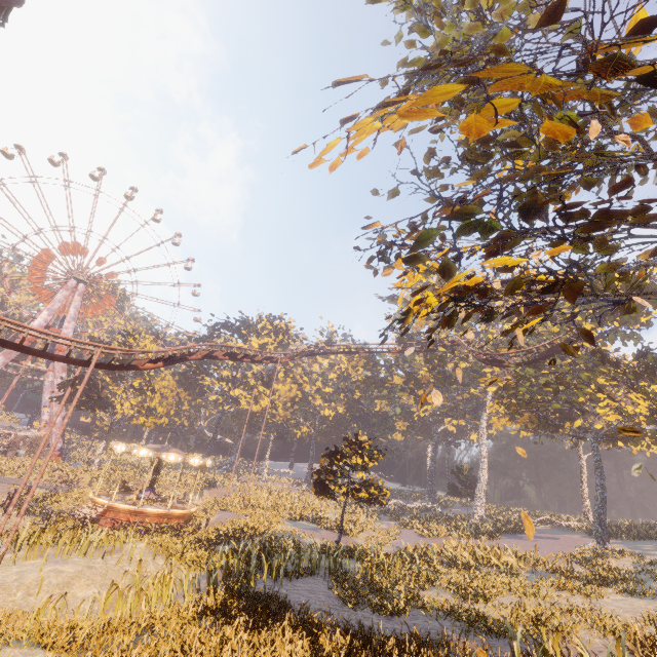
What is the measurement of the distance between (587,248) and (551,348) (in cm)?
2599

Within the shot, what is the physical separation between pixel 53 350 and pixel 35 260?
14.2 m

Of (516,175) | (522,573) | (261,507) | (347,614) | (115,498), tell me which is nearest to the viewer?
(516,175)

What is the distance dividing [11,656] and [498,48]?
13.1 m

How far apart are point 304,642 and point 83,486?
43.1m

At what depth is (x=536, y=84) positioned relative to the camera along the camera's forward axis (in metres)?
2.78

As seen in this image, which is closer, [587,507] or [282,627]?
[282,627]

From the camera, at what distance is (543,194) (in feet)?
15.1

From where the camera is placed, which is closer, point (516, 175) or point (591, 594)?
point (516, 175)

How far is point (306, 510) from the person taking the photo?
115ft

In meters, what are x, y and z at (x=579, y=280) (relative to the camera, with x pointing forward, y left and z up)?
(5.52, -4.22, 0.80)

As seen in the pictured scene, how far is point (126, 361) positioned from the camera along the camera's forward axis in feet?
59.2

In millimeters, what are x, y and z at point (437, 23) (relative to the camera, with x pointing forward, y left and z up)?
(3918, -1304, 3642)

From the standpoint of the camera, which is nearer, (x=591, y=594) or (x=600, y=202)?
(x=600, y=202)

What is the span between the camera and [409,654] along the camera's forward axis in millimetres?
6539

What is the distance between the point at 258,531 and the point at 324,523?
905cm

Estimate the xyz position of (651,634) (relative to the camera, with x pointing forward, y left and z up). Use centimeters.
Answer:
(713, -701, -665)

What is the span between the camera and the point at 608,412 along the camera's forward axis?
2220 centimetres

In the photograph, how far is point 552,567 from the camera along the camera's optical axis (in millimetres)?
17109

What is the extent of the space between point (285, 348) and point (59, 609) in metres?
53.2

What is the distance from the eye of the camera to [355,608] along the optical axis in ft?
33.6

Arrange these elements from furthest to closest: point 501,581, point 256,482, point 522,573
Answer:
1. point 256,482
2. point 522,573
3. point 501,581

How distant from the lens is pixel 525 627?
841 centimetres
